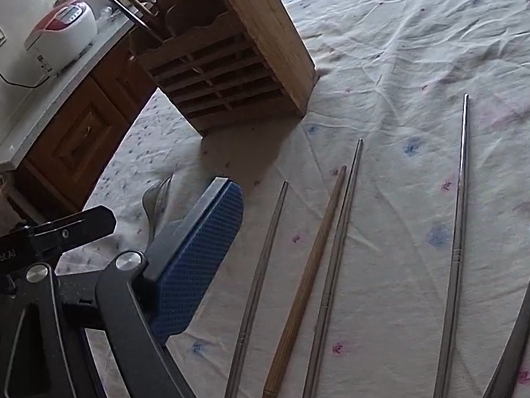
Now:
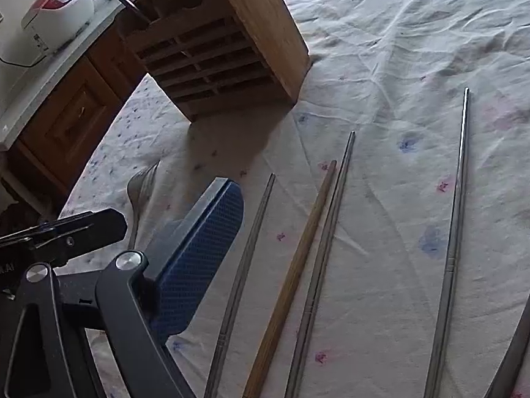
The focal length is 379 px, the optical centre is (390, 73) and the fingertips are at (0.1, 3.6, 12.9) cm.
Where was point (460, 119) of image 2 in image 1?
[461, 122]
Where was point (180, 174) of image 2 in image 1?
[194, 186]
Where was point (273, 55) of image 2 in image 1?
[282, 70]
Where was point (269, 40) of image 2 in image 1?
[278, 55]
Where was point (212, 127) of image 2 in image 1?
[224, 140]
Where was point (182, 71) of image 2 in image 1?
[194, 87]
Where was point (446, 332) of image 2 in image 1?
[455, 317]
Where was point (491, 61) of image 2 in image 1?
[488, 68]
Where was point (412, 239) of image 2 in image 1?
[420, 234]
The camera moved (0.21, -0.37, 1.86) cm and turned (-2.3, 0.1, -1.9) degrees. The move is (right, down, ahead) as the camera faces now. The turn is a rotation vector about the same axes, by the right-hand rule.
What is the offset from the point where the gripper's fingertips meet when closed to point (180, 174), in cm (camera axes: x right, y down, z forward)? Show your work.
In image 1: (194, 186)
Lens distortion: too large to triangulate
Depth by eye ~ 29.5 cm
Right of the camera ~ -19.0 cm
Down from the camera ~ 9.1 cm
Offset = (right, down, depth) - fingertips = (-19.0, 9.1, 29.5) - (0.1, 3.6, 12.9) = (-19.1, 5.5, 16.6) cm
Between the fingers? no
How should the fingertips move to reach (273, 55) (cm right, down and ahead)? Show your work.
In image 1: (282, 70)
Lens distortion: small
Without the rotation = (282, 70) rotated by (2.3, -0.1, 1.9) degrees = (282, 51)
Parallax in x = 282 - 273 = 9 px, too small to triangulate
Depth by eye ~ 30.0 cm
Right of the camera ~ -9.7 cm
Down from the camera ~ -1.5 cm
Offset = (right, down, depth) - fingertips = (-9.7, -1.5, 30.0) - (0.1, 3.6, 12.9) = (-9.8, -5.1, 17.1) cm
Between the fingers? no
